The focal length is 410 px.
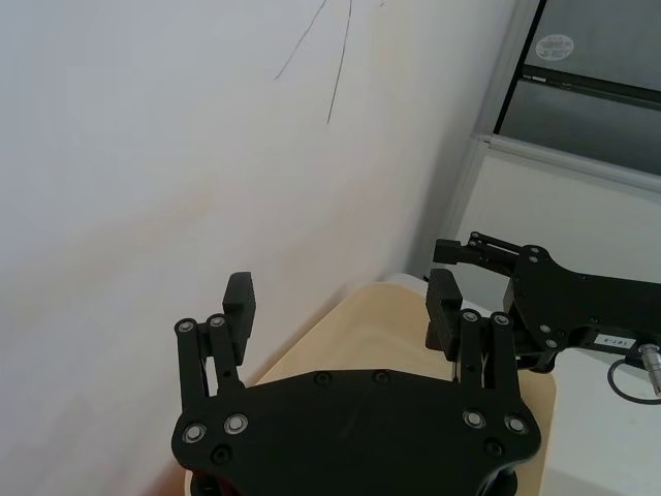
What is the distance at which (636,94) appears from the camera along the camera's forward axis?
0.924 m

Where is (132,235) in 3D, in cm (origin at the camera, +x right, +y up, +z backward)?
(-10.2, 0.7, -21.0)

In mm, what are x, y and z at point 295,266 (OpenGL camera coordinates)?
(-33, -16, -395)

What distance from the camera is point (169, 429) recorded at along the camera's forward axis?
30.2 centimetres

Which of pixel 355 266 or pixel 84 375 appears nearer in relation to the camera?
pixel 84 375

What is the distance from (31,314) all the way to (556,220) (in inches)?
31.11

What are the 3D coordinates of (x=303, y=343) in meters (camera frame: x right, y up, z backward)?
(-0.028, -0.102, -0.439)

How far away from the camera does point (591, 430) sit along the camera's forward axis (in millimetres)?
511

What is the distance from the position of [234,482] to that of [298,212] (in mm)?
281

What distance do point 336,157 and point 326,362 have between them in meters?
0.258

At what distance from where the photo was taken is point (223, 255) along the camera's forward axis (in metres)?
0.288

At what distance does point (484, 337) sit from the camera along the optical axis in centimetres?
15.1

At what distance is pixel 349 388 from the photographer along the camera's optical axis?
0.407ft

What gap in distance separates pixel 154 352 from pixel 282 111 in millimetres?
183

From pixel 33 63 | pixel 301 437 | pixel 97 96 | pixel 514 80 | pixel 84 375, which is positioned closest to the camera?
pixel 301 437

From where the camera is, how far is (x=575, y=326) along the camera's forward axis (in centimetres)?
22.1

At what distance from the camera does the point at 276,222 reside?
33.7 centimetres

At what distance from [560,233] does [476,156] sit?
20.8cm

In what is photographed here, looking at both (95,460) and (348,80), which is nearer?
(95,460)

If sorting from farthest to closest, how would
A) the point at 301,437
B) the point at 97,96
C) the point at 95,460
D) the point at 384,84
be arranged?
the point at 384,84, the point at 95,460, the point at 97,96, the point at 301,437

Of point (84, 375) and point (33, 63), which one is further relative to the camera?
point (84, 375)

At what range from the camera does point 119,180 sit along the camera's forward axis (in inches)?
7.51

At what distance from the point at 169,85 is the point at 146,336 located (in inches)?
5.72
